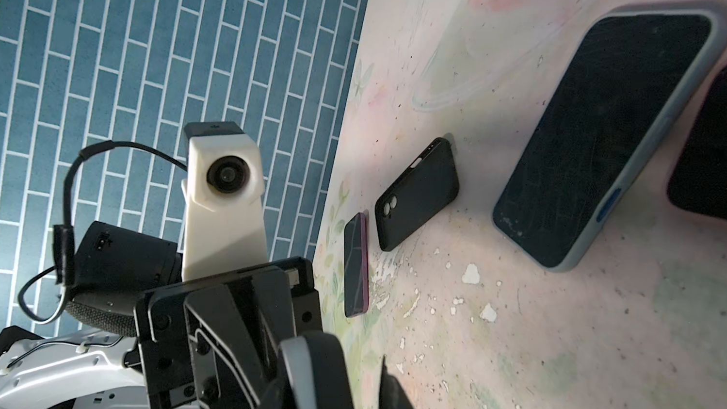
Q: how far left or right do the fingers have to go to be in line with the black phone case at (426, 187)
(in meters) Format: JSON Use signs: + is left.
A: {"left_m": -0.12}
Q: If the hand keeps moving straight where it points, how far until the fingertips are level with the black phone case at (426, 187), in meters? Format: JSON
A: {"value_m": 0.28}
